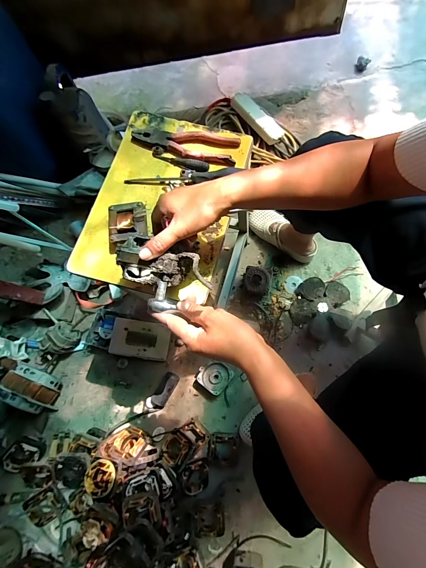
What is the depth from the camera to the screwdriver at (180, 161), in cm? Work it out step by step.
Edges: (152, 150), (208, 170)
Real size across the view ≈ 10.9 cm
Apparent size = √((208 - 152)² + (170 - 150)²) = 59 px
Focal length ≈ 280 px
Distance = focal length · real size / apparent size = 280 · 10.9 / 59 = 51.7 cm
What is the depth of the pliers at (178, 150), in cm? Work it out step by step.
Edges: (131, 136), (231, 156)
Real size across the view ≈ 18.6 cm
Apparent size = √((231 - 131)² + (156 - 136)²) = 102 px
Distance = focal length · real size / apparent size = 280 · 18.6 / 102 = 51.1 cm
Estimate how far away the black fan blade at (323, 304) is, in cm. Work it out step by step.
Edges: (318, 277), (319, 341)
Real size across the view ≈ 19.9 cm
Apparent size = √((319 - 318)² + (341 - 277)²) = 64 px
Distance = focal length · real size / apparent size = 280 · 19.9 / 64 = 87.1 cm
